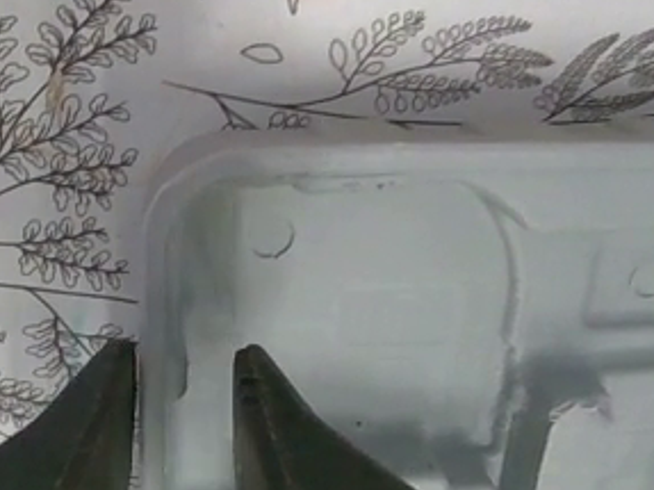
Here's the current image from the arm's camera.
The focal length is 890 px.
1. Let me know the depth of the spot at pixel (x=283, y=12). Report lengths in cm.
Maybe 13.9 centimetres.
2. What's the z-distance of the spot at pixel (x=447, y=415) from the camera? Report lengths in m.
0.171 metres, roughly.
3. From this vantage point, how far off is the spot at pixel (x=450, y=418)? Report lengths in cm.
17.1 centimetres, roughly.
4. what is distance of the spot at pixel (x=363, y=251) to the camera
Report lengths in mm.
Somewhere near 152 millimetres.
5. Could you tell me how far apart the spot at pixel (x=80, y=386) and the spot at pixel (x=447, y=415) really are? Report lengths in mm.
Looks like 78 millimetres.
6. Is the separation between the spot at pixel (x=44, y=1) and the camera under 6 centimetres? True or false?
false
